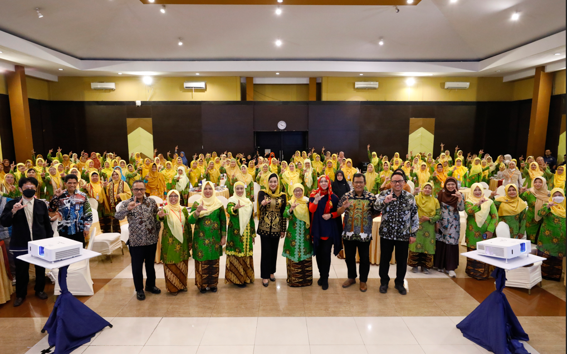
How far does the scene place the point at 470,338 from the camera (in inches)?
132

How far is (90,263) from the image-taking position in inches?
212

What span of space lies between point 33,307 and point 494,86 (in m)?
18.3

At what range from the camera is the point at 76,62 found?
42.4 ft

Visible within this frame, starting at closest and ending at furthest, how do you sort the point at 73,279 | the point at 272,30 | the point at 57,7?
the point at 73,279
the point at 57,7
the point at 272,30

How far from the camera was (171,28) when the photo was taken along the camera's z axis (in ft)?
35.7

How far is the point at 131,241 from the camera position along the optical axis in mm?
4039

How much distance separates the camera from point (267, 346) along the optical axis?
3271 millimetres

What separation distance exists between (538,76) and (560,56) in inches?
91.8

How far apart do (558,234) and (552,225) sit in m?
0.14

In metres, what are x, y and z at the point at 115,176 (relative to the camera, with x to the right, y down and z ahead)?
(-3.40, -0.01, 6.59)

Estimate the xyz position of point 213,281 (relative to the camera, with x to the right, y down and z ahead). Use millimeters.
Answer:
(-934, 1392, 4363)

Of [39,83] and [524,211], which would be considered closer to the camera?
[524,211]

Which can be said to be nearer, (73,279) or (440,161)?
(73,279)

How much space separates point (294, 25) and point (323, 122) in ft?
17.8

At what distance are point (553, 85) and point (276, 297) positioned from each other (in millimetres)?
14476

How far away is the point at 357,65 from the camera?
13742mm

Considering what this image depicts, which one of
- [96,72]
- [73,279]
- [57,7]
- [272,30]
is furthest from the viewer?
[96,72]

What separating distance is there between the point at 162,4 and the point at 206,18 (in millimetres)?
1393

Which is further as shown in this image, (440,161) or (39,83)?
(39,83)

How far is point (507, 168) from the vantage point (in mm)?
9781

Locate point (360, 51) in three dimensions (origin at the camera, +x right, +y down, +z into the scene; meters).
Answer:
(3.00, -4.88, 12.71)

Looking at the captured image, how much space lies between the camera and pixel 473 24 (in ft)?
33.5
